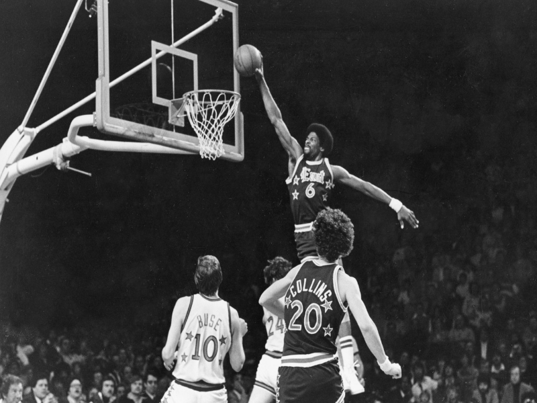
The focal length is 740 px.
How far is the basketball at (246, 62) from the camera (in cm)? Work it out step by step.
Opposite edges: (248, 44), (248, 77)
True span ≈ 31.4 cm
Apparent span = 77 - 44 = 33 px
Depth = focal length · true span / apparent span = 740 · 31.4 / 33 = 704.1 cm
